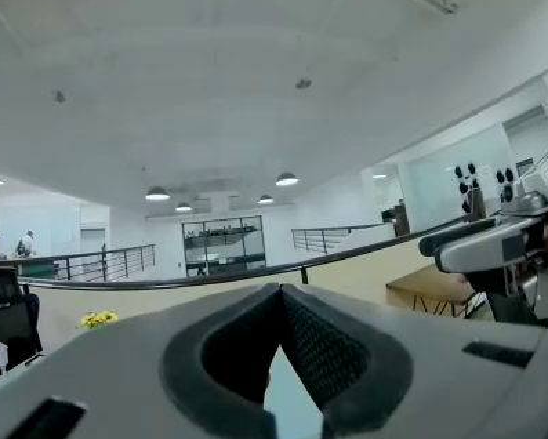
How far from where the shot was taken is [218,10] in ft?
5.206

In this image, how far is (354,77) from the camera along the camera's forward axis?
2931 millimetres

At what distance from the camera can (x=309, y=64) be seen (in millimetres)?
2612

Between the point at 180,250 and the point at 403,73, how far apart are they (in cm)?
750.8

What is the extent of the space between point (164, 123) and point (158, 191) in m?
1.460

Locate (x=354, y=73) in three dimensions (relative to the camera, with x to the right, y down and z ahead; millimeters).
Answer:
(1367, -2410, 2828)

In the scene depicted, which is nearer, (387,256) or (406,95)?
(387,256)

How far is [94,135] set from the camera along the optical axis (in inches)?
128.61

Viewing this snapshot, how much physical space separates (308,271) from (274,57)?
2.880 metres

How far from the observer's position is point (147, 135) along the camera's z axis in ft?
12.773

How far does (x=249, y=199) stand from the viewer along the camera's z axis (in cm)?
706.5

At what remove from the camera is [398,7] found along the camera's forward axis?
155.3 cm

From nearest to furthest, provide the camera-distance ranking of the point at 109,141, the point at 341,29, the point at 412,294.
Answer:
the point at 412,294, the point at 341,29, the point at 109,141

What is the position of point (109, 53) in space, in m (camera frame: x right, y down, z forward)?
(-2.200, -2.073, 1.759)

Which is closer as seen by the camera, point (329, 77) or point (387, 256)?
point (387, 256)

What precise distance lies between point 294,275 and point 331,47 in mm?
3047

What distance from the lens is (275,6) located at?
5.322ft

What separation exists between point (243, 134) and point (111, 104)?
2779 millimetres

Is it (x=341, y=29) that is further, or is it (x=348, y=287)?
(x=341, y=29)

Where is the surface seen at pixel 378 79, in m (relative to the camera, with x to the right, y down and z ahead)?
(1.888, -2.426, 2.922)

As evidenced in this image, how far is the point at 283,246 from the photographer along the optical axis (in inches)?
281.52

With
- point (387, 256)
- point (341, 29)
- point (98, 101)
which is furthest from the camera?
point (98, 101)

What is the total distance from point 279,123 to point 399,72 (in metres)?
2.565
